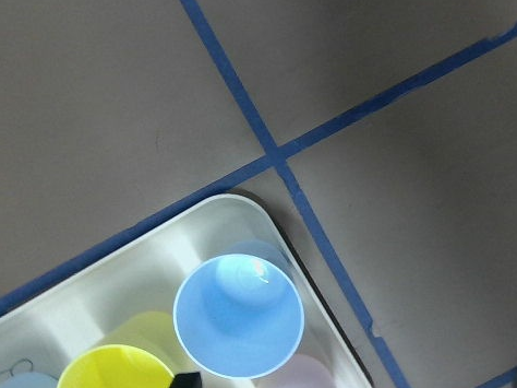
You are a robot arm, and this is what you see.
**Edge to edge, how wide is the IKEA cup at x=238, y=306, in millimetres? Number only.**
78

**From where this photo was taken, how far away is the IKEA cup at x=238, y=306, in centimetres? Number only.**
38

